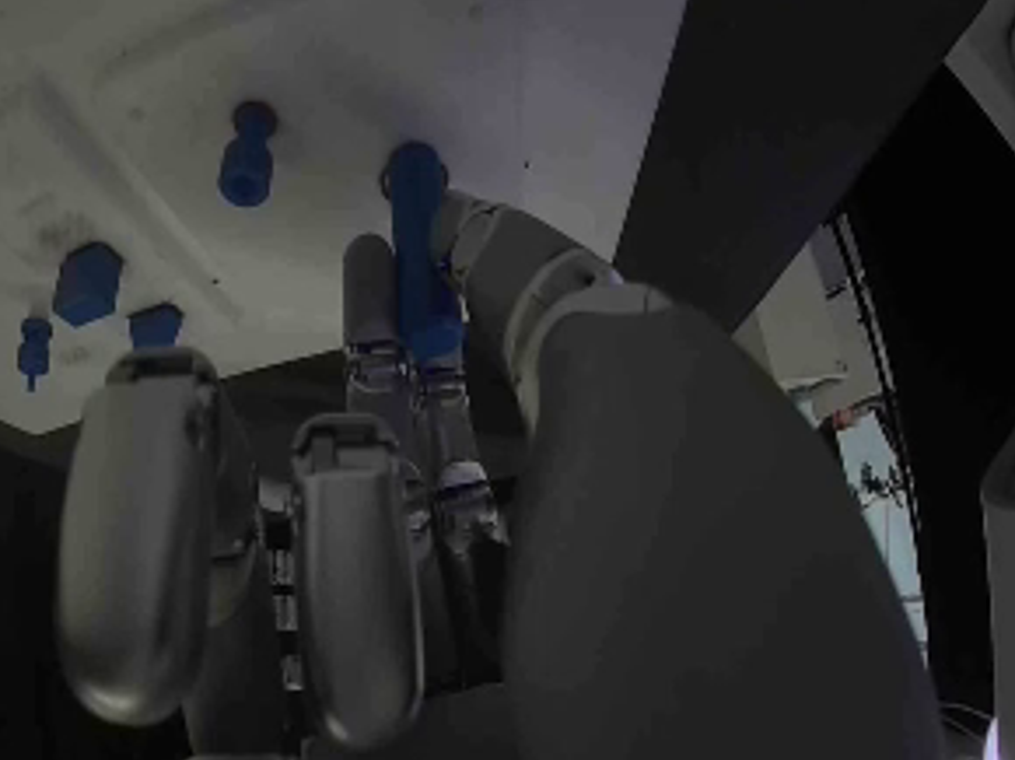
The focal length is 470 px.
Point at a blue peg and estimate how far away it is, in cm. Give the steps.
Location: (246, 152)
Edge pixels: (240, 203), (260, 104)
Apparent size = √((260 - 240)² + (203 - 104)²) = 101 px
True size ≈ 2.2 cm
Depth = focal length × true size / apparent size = 470 × 2.2 / 101 = 10.2 cm
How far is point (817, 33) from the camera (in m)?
0.123
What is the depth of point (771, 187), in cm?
19.6
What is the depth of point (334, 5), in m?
0.086
